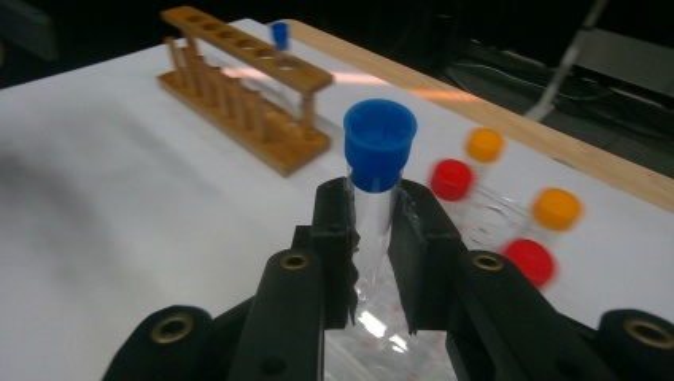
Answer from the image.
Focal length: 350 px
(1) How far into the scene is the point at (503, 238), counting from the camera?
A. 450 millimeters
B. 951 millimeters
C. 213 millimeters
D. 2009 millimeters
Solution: C. 213 millimeters
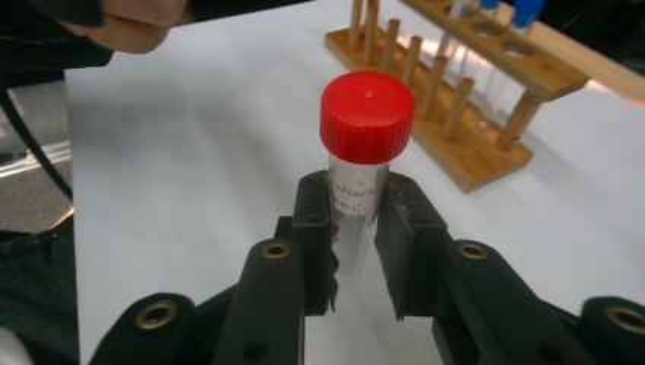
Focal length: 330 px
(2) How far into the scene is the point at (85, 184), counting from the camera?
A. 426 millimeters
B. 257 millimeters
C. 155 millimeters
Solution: B. 257 millimeters
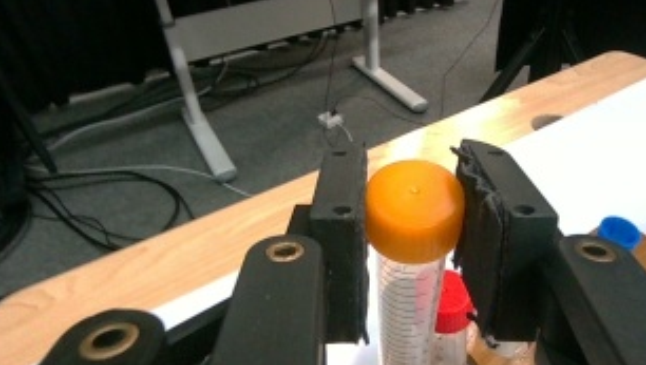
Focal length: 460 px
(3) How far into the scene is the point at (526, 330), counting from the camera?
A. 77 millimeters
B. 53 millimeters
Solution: A. 77 millimeters
